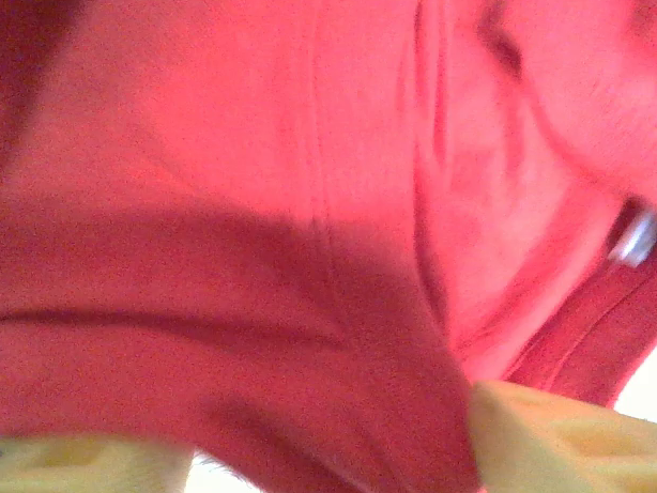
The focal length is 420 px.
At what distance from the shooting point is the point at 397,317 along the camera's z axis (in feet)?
0.31

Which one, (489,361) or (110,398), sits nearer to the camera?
(110,398)

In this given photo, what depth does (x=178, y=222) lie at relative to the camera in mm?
86

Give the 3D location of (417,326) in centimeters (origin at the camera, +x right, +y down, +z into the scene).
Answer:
(2.1, 1.8, 9.6)

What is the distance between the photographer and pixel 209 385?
8.2 cm

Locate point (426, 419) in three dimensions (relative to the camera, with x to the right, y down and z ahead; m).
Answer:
(0.021, 0.038, 0.090)

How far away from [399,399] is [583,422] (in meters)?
0.04

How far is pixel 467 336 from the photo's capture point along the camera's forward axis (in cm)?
11.3

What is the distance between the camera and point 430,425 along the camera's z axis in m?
0.09

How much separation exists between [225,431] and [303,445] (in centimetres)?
1.6

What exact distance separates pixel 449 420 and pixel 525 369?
1.72 inches

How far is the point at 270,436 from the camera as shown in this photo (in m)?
0.08

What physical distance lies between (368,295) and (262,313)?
2.4cm

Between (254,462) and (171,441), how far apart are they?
1.7 cm

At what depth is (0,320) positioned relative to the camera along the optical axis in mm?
77

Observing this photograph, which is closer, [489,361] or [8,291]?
[8,291]

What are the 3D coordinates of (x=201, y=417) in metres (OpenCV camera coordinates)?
(-0.025, 0.033, 0.081)

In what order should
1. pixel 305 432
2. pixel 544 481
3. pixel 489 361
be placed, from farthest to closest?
pixel 489 361, pixel 305 432, pixel 544 481

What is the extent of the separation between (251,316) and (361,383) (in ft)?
0.09

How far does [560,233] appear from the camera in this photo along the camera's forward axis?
119 mm

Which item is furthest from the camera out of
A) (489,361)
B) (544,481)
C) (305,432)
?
(489,361)

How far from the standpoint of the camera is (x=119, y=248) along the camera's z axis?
83 mm

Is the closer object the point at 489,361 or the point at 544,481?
the point at 544,481
